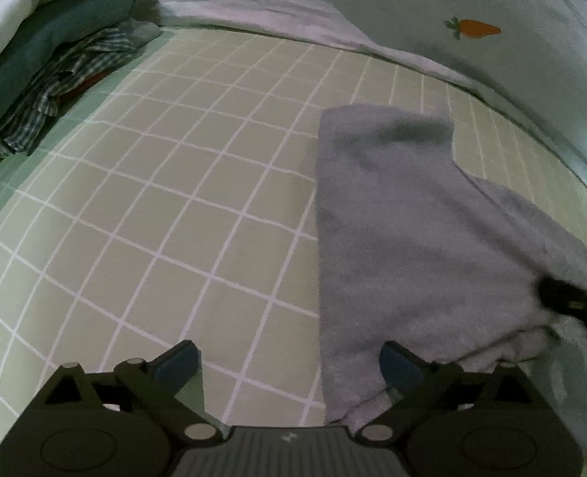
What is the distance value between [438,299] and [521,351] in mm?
81

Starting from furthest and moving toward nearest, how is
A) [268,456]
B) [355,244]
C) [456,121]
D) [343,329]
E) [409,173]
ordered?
[456,121] > [409,173] > [355,244] > [343,329] > [268,456]

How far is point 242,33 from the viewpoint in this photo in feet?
1.076

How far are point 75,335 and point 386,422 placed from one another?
0.163 metres

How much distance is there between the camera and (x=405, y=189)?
0.690 feet

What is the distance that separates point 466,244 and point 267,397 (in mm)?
166

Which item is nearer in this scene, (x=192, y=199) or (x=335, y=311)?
(x=335, y=311)

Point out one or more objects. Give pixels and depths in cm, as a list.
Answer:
- green checked sheet [169,207]: 18.0 cm
- grey fleece garment [401,231]: 17.8 cm

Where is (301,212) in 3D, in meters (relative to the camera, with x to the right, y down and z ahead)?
(0.005, -0.017, 0.191)

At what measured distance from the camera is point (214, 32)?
1.063ft

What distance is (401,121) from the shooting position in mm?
247

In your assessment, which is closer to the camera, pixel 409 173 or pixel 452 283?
pixel 452 283

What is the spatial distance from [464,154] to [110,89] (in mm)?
370

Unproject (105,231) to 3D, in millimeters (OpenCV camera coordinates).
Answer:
(-121, -8, 165)

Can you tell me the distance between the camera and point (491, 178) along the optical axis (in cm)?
25.0

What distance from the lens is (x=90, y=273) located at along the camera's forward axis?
149 mm

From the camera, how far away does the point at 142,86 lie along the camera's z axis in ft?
0.805

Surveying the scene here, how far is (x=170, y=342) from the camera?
0.454 feet
